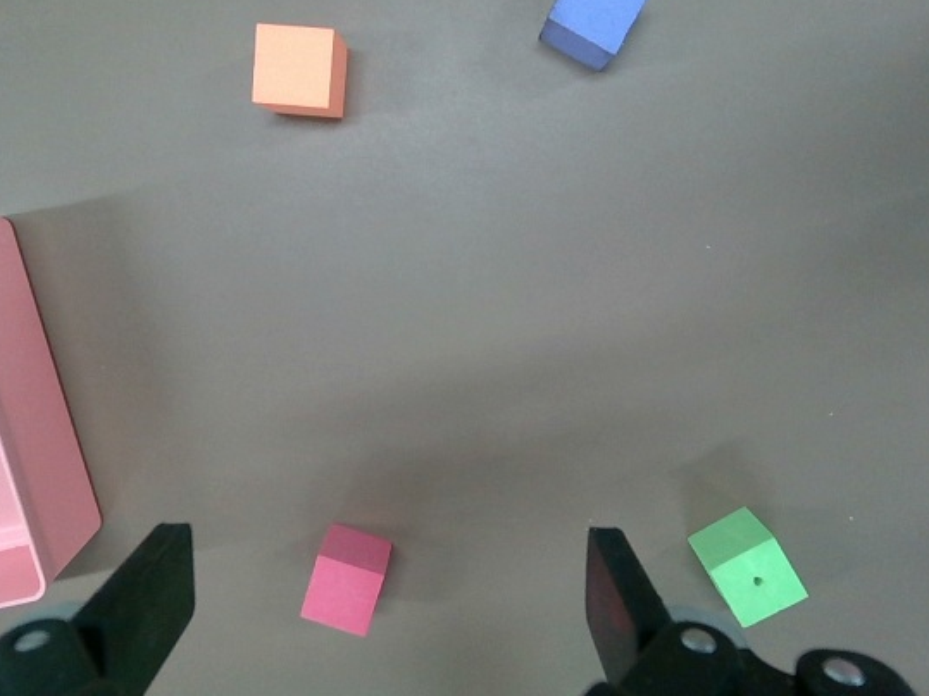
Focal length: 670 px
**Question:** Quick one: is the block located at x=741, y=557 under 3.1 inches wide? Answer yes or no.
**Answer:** Yes

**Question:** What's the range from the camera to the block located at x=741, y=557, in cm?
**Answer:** 54.4 centimeters

